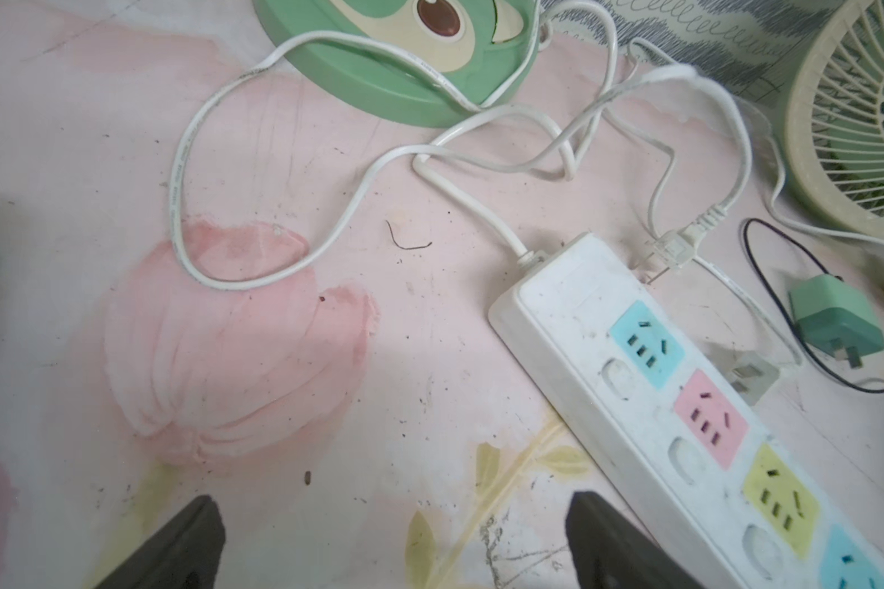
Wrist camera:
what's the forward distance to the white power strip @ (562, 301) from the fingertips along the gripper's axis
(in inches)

about 4.1 in

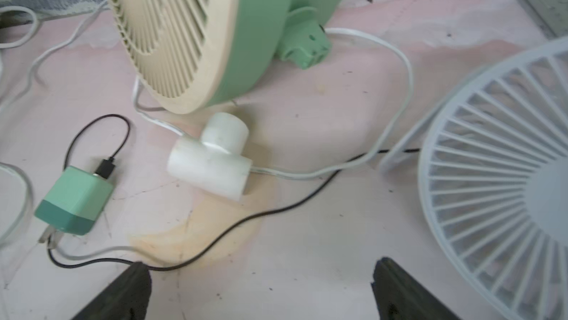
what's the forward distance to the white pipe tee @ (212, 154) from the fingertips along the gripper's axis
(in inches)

about 3.8 in

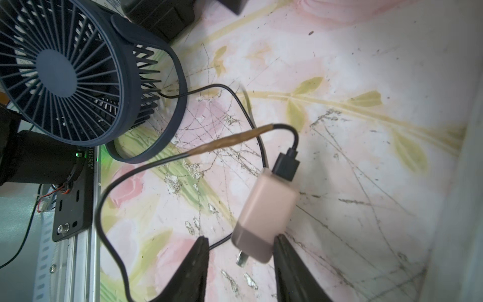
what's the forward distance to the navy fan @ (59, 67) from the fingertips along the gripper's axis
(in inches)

about 3.9 in

